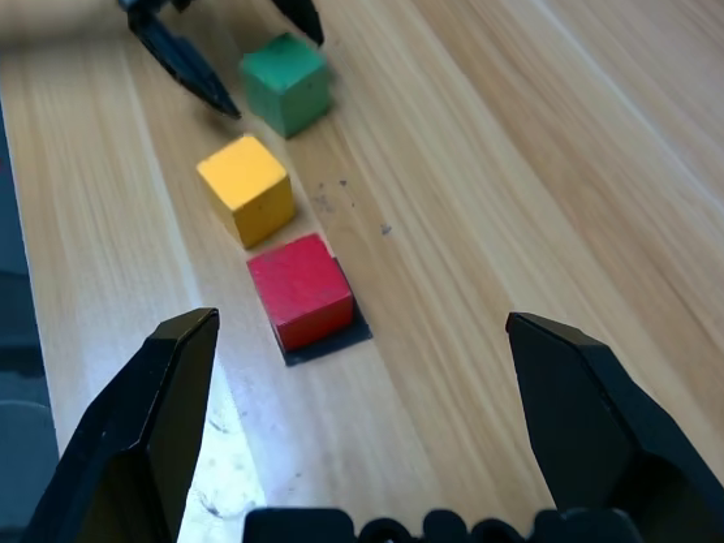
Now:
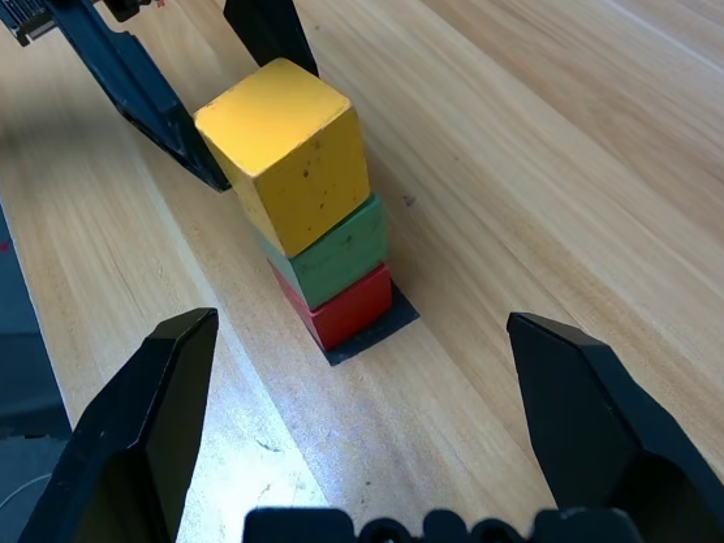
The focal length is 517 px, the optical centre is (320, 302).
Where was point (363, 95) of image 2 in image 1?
[367, 121]
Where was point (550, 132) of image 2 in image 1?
[523, 191]
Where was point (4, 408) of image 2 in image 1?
out of view
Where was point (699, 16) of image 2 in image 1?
[676, 111]
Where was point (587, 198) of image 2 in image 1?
[541, 259]
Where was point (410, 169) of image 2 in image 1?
[393, 200]
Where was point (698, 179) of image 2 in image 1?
[638, 261]
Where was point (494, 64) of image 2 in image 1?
[489, 115]
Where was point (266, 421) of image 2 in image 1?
[220, 404]
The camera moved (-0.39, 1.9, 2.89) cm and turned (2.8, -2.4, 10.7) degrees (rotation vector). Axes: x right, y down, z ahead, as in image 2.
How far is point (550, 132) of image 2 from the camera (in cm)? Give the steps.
Same point in image 1: (523, 191)
Lens distortion: small
Corrected for the turn = (523, 191) rotated by (-2.8, 2.4, -10.7) degrees = (524, 178)
Parallax in y = 178 - 132 = 46 px
Pixels from centre = 178 - 302 = -124 px
Depth = (focal length * move down - pixels from centre * move ahead) / parallax = (517 * 1.9 - (-124) * 2.89) / 46 = (982.3 - (-358.36)) / 46 = 1340.66 / 46 = 29.1 cm
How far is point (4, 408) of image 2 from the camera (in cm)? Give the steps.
Same point in image 1: out of view, so can't triangulate
Depth by eye ≈ 37.6 cm
